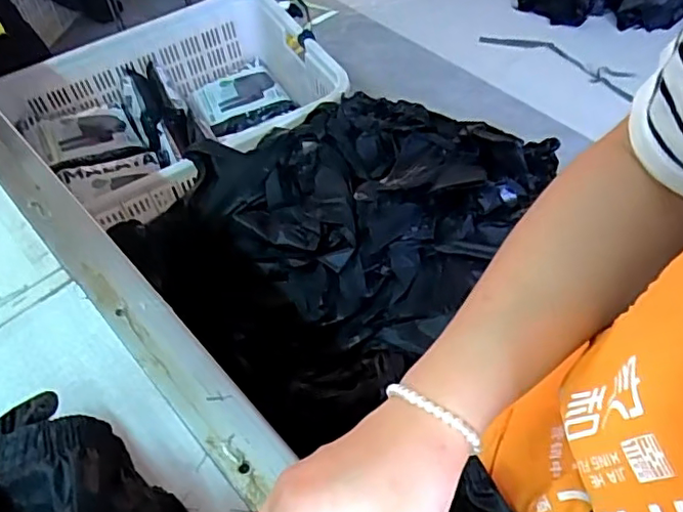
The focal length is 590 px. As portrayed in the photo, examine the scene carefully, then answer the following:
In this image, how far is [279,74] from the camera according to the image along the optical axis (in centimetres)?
165.4

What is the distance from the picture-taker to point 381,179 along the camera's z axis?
1.13 metres

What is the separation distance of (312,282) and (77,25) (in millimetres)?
1799

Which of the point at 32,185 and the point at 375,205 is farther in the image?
the point at 375,205

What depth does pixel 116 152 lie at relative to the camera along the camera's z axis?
1.42 metres

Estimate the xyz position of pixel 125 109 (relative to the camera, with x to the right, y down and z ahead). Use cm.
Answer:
(-56.4, -38.3, 152.0)

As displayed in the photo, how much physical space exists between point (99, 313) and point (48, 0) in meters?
1.99

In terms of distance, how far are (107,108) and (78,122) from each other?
103mm

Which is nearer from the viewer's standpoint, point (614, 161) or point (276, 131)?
point (614, 161)

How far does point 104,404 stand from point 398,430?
1.007ft

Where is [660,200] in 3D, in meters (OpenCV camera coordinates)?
(0.162, -0.028, 0.304)

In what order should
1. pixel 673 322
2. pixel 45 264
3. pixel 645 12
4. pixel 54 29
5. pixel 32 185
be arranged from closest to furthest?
pixel 673 322, pixel 45 264, pixel 32 185, pixel 645 12, pixel 54 29

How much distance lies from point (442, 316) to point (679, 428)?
74.6 centimetres

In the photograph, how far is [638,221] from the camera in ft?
1.00

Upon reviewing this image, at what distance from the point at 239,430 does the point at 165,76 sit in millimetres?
1402

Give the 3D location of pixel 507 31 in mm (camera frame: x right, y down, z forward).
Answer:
(567, -770, 2031)

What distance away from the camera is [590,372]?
10.92 inches

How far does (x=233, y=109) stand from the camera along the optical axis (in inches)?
62.82

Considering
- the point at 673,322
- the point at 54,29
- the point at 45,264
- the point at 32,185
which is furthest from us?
the point at 54,29

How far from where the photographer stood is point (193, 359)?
49.3cm

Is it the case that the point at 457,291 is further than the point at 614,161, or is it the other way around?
the point at 457,291

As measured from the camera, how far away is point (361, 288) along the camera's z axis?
40.26 inches

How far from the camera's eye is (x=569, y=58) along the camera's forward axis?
6.335 feet
